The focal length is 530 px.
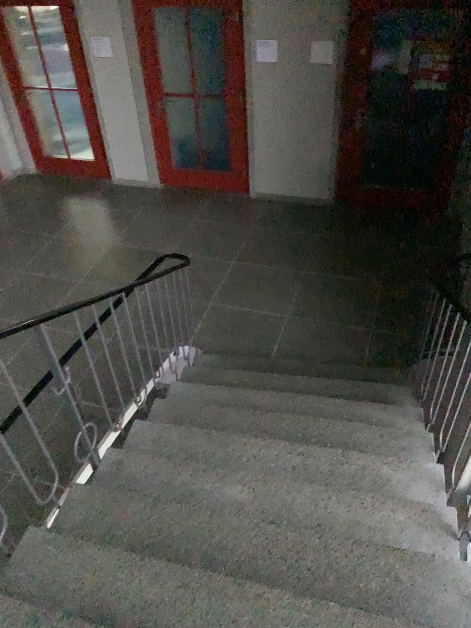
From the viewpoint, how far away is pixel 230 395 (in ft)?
11.4

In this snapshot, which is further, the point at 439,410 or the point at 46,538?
the point at 439,410

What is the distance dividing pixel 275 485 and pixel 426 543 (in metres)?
0.67

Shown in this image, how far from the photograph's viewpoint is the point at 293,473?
2570 mm

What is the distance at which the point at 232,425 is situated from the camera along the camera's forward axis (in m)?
3.04

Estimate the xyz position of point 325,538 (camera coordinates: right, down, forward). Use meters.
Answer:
(0.36, 0.89, 2.11)

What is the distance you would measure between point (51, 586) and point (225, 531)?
66cm

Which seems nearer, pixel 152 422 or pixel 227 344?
pixel 152 422

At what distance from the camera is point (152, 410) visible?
3.18m

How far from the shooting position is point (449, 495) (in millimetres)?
2426

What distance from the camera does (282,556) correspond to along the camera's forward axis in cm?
201

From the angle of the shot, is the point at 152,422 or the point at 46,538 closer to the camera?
the point at 46,538

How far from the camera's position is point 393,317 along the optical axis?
4664mm

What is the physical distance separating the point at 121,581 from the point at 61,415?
1.31m

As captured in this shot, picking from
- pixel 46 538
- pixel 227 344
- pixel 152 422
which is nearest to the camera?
pixel 46 538

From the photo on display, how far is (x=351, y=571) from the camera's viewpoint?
1945 millimetres

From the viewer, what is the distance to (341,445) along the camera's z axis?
286cm

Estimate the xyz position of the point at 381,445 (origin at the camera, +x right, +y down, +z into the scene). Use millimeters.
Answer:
(784, 708, 2874)

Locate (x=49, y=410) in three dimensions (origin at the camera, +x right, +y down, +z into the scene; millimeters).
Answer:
(-1071, 554, 3063)

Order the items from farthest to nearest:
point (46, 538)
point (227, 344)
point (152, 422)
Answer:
point (227, 344)
point (152, 422)
point (46, 538)

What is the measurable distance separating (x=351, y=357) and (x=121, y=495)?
8.00 ft

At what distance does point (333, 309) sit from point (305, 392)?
4.58 feet

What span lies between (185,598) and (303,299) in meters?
3.47
